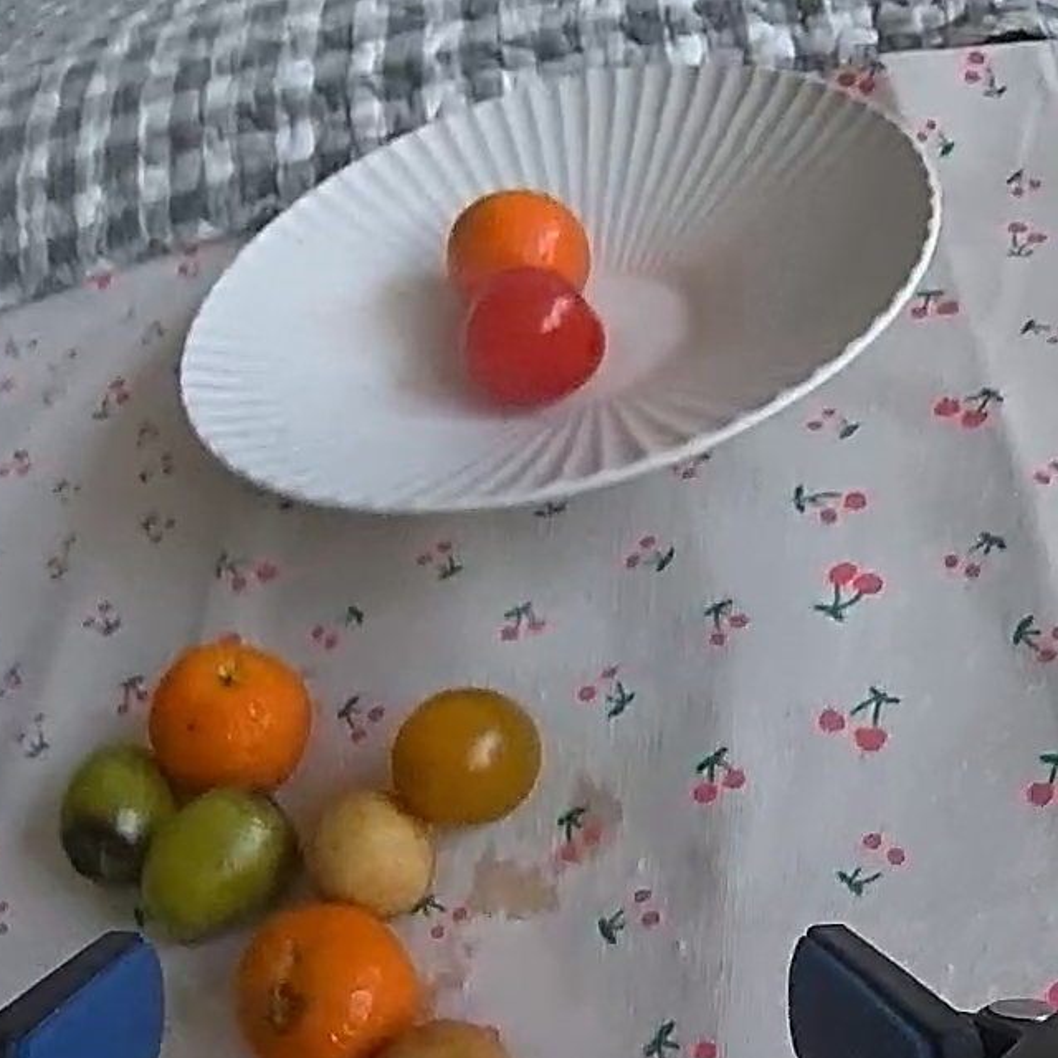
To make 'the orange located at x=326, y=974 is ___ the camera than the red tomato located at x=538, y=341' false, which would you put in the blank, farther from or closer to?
farther from

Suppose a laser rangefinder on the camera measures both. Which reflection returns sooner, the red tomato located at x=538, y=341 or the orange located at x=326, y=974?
the orange

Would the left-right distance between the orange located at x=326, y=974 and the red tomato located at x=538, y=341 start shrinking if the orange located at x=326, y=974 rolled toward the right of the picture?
yes

